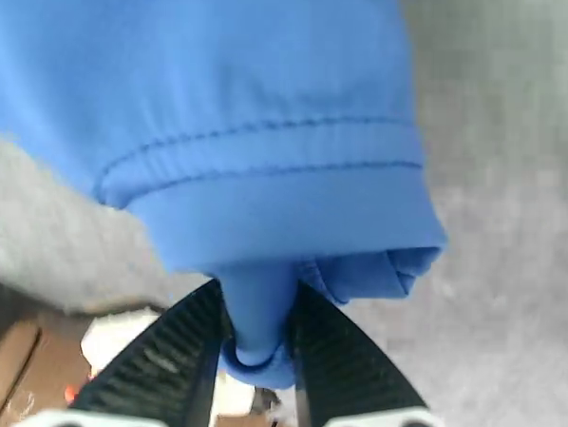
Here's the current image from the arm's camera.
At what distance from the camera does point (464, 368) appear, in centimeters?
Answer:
about 21.7 cm
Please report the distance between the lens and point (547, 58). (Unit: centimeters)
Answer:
about 10.6 cm
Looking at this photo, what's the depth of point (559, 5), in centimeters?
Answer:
about 9.8 cm
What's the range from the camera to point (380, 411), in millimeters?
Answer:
about 82 mm
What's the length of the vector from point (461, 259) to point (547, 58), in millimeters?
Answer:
about 79 mm
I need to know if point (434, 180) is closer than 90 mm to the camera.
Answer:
no
